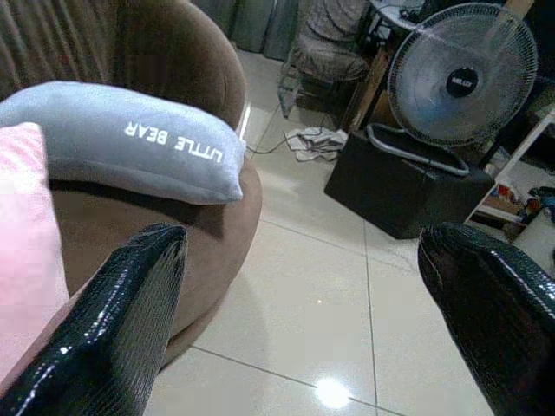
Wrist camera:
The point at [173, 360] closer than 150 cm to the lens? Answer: Yes
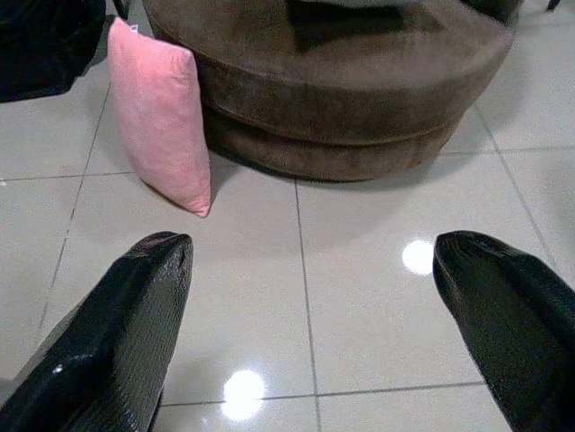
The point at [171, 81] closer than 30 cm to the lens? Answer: No
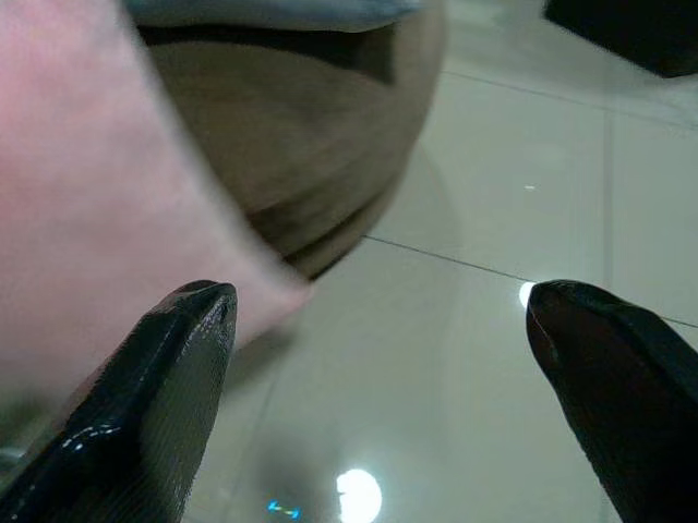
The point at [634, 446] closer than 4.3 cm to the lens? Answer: No
